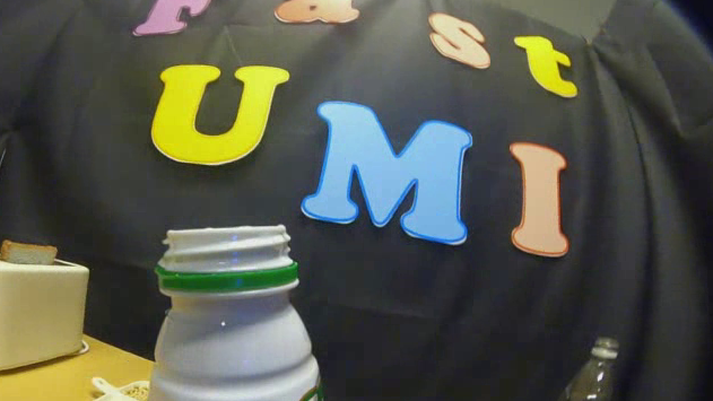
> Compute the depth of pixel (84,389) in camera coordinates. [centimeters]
31.1 centimetres
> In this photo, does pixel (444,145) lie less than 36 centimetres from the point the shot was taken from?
No
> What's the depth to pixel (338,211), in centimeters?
78.2 centimetres
